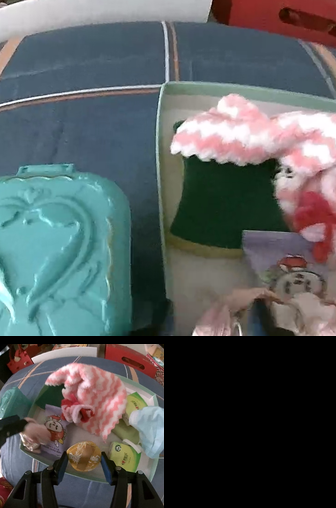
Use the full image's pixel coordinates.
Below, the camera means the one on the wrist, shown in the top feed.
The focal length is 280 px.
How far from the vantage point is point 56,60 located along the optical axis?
0.970 feet

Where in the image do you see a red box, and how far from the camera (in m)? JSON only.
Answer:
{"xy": [293, 15], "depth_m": 0.440}

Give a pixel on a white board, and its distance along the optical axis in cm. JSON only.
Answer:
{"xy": [86, 11], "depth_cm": 36.6}

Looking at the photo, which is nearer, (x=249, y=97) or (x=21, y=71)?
(x=249, y=97)

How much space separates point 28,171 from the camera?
0.410 ft

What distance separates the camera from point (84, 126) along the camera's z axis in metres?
0.239

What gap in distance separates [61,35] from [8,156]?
197mm

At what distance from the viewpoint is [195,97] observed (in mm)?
243

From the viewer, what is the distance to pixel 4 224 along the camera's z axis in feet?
0.331

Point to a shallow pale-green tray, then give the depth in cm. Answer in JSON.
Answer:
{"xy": [165, 176], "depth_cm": 18.3}

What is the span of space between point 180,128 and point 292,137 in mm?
74

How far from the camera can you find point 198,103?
24.7 centimetres

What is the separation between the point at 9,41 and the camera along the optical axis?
0.332 meters

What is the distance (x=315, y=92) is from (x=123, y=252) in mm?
296

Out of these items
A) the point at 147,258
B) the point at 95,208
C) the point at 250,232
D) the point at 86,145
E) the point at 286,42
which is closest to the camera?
the point at 95,208

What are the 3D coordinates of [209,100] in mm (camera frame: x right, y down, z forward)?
(35, -61, 247)

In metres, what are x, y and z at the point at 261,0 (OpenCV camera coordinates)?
(0.145, -0.307, 0.420)

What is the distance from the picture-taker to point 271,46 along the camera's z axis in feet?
1.134

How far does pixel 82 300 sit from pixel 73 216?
0.032m

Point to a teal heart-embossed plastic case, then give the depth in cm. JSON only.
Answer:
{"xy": [45, 269], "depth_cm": 9.3}

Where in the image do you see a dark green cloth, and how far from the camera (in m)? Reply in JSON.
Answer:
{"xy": [229, 204], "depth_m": 0.167}

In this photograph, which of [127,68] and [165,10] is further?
[165,10]
